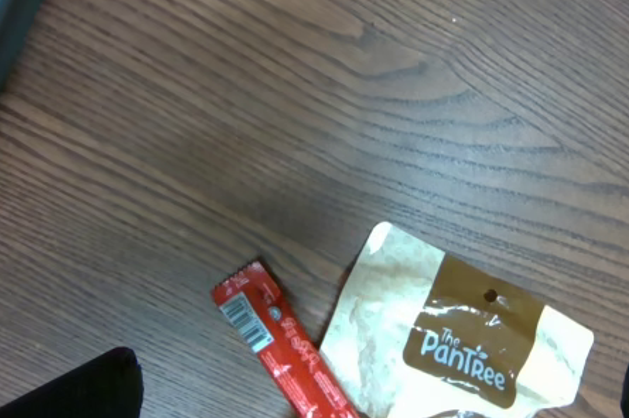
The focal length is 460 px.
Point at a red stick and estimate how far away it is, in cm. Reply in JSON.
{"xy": [297, 366], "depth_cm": 25.0}
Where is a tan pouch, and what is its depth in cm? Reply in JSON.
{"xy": [471, 359], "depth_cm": 25.6}
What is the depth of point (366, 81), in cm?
25.1
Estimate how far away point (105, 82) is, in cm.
23.7
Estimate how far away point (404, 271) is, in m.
0.259
